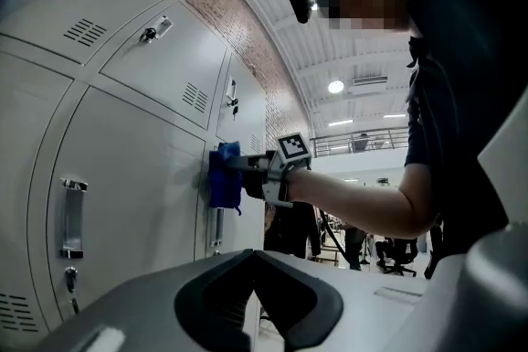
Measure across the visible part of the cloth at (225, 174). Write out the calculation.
Real span ≈ 15.2 cm
Edges: (225, 143), (225, 208)
Apparent span = 208 − 143 = 65 px
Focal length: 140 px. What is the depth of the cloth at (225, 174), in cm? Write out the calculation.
Depth = focal length × real span / apparent span = 140 × 15.2 / 65 = 32.7 cm
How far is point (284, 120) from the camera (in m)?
2.649
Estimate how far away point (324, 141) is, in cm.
496.6
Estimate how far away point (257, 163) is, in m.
0.293
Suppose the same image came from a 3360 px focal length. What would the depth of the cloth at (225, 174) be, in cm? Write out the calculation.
Depth = focal length × real span / apparent span = 3360 × 15.2 / 65 = 785.7 cm
